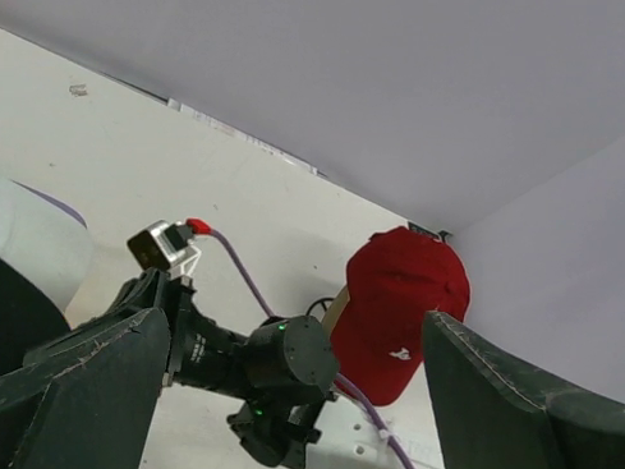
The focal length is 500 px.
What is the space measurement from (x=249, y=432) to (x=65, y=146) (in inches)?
19.66

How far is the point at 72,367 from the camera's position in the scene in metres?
0.10

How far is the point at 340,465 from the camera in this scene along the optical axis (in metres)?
0.43

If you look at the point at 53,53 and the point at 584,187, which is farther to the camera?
the point at 584,187

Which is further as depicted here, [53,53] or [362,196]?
[362,196]

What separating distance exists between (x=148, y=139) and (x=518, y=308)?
0.79m

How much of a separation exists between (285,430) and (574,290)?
2.429 feet

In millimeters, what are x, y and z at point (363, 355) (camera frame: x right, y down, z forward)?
(73, 174, 710)

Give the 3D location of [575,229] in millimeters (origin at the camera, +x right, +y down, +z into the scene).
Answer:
(524, -10, 995)

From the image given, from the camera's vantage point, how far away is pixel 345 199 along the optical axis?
3.441ft

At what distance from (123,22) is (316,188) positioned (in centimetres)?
44.0

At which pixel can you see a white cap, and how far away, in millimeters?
(3, 229), 492 millimeters

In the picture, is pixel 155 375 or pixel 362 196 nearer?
pixel 155 375

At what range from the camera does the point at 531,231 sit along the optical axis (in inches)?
42.45

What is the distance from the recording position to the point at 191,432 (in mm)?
615

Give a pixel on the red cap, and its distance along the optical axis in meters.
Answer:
[404, 312], 0.664 meters

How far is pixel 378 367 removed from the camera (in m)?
0.71

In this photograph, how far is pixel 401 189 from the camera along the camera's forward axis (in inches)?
43.82

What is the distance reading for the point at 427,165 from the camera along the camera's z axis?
105.0 centimetres
